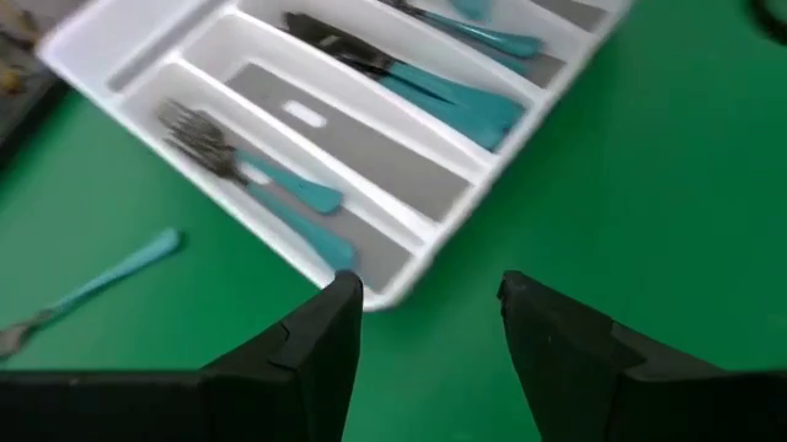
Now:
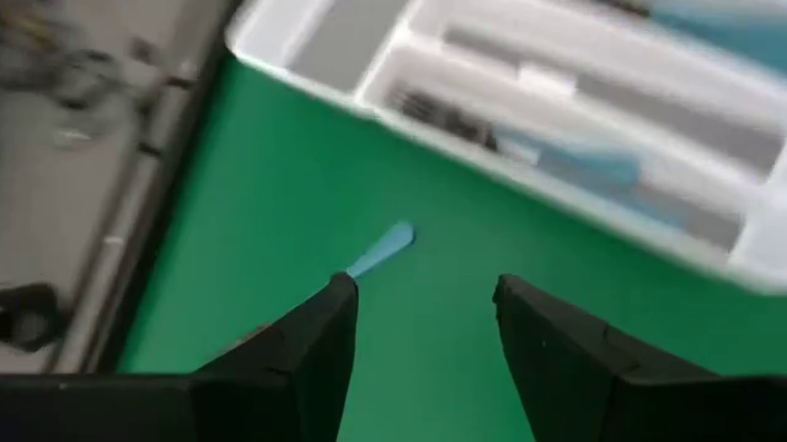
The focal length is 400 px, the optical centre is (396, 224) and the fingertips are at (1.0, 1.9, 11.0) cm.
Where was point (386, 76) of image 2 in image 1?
[157, 94]
